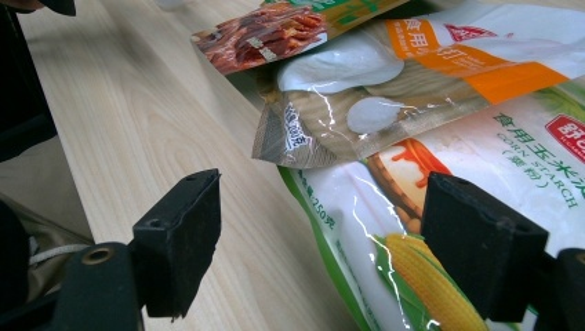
**Question:** Give the depth of the corn starch packet located at 483,159 relative to the camera.
**Answer:** 14 cm

**Question:** Estimate how far from the lens the spot at 134,282 is.
**Answer:** 6 cm

**Question:** What's the distance from my viewpoint to the spot at 318,113?
**Answer:** 16 cm

**Question:** I want to know how far the spot at 318,113 is from the corn starch packet located at 483,159.
**Answer:** 8 cm

**Question:** Say which is more distant from the camera: the spot at 124,173 or the spot at 167,88.
**Answer:** The spot at 167,88

